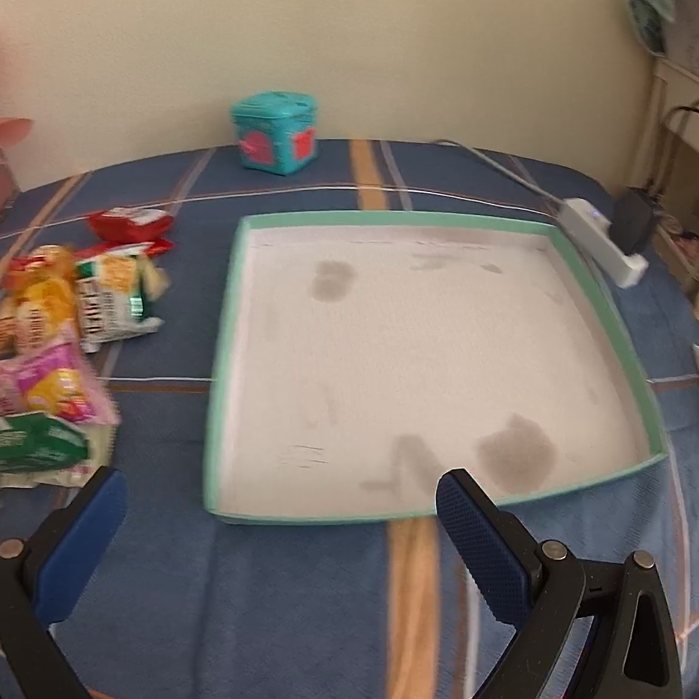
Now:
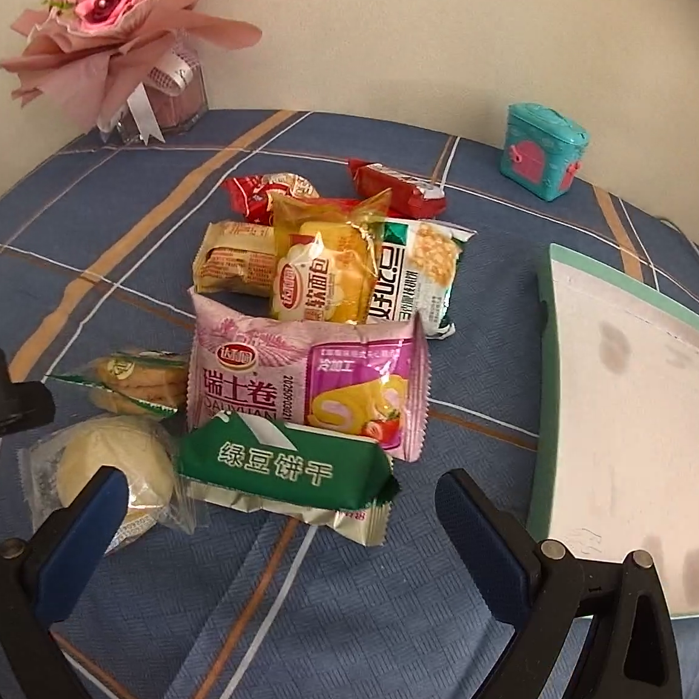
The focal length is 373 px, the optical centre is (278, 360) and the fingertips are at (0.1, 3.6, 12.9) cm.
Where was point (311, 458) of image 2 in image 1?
[17, 430]
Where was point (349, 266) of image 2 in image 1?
[53, 306]
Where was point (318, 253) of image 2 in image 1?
[30, 306]
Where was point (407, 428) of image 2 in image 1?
[98, 402]
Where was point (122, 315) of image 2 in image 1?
out of view
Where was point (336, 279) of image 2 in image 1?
[47, 319]
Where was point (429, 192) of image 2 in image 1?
[144, 219]
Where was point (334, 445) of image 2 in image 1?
[27, 419]
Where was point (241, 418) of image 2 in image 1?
out of view
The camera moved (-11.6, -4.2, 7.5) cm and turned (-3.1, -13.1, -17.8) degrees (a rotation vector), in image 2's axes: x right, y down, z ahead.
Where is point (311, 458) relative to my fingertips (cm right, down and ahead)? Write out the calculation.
In image 1: (17, 430)
Lens distortion: too large to triangulate
Depth ≈ 11.7 cm
Right of the camera = (x − centre x) × depth ÷ focal length = (311 − 278) × 11.7 ÷ 373 = 1.0 cm
Down from the camera = (y − centre y) × depth ÷ focal length = (458 − 360) × 11.7 ÷ 373 = 3.1 cm
Offset = (right, down, depth) − fingertips = (1.0, 3.1, 11.7) − (0.1, 3.6, 12.9) = (0.9, -0.5, -1.2) cm
Between the fingers? yes
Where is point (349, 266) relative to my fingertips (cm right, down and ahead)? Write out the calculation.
In image 1: (53, 306)
Lens distortion: too large to triangulate
Depth ≈ 17.1 cm
Right of the camera ≈ 3.4 cm
Down from the camera ≈ -4.5 cm
Offset = (right, down, depth) − fingertips = (3.4, -4.5, 17.1) − (0.1, 3.6, 12.9) = (3.3, -8.1, 4.2) cm
Between the fingers? no
